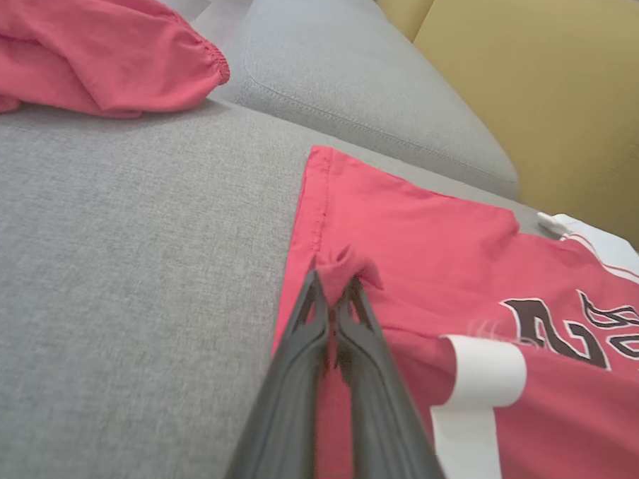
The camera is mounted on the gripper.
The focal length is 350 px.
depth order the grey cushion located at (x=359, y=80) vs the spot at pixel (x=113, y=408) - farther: The grey cushion located at (x=359, y=80)
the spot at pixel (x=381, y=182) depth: 27.7 cm
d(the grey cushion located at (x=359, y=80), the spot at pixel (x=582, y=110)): 40.9 cm
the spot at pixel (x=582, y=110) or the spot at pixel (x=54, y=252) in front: The spot at pixel (x=54, y=252)
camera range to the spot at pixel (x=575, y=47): 65.1 cm
